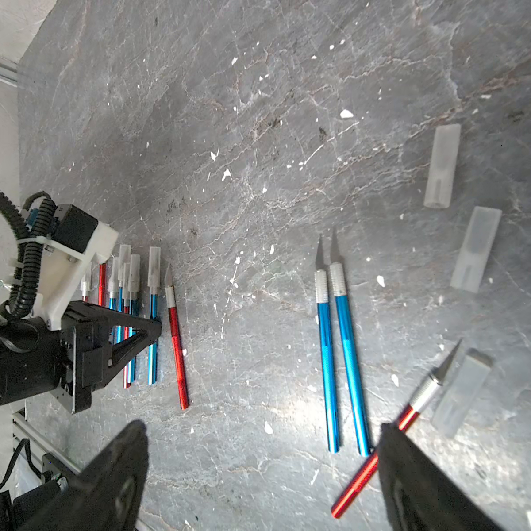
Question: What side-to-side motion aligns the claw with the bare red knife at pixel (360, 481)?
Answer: right by 6.0 centimeters

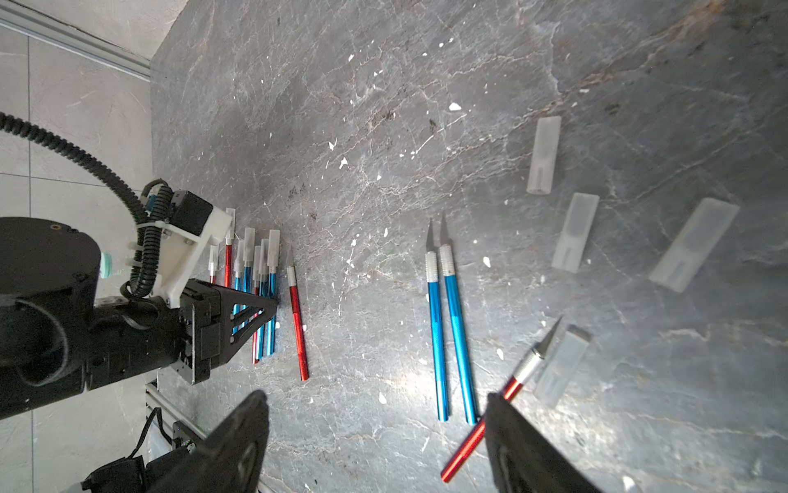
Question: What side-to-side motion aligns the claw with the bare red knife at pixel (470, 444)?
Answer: right by 6.2 centimeters

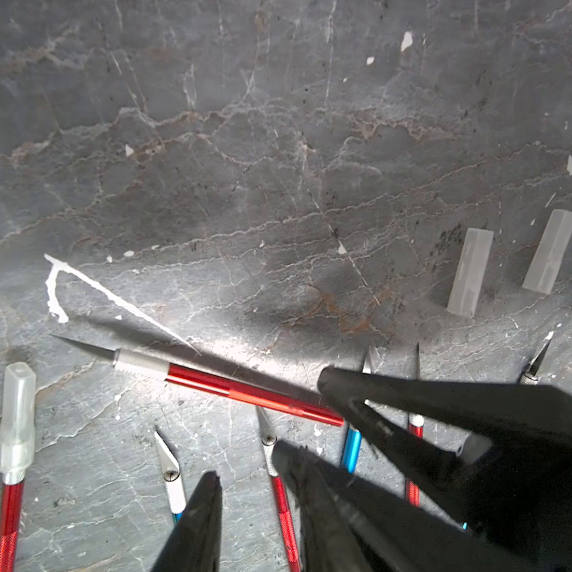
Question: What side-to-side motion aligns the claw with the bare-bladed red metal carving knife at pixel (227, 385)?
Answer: left by 1.5 centimeters

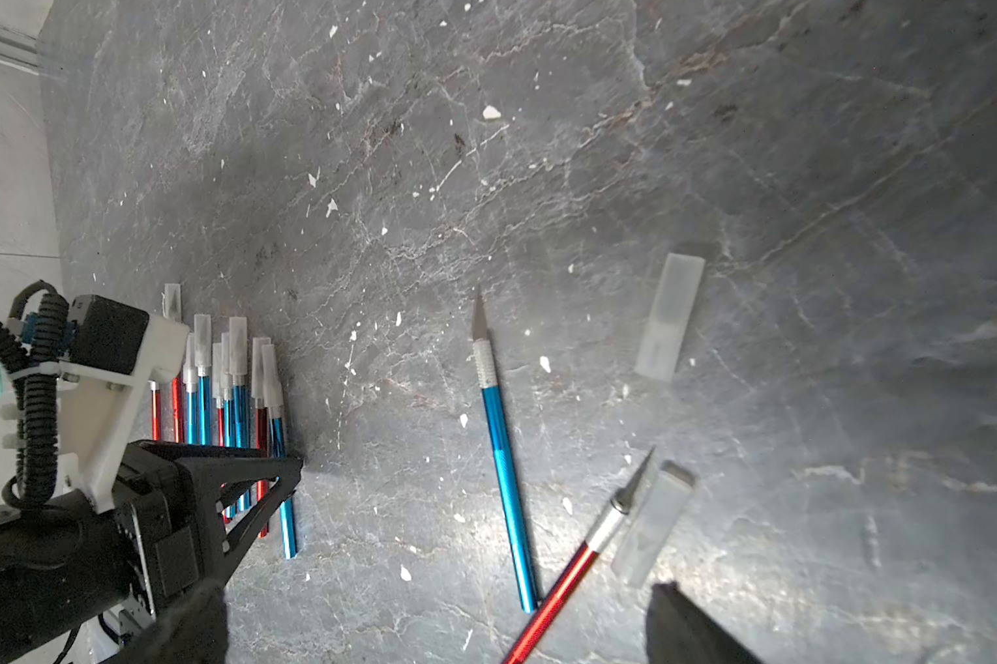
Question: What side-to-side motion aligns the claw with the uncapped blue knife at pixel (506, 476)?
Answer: right by 2.8 centimeters

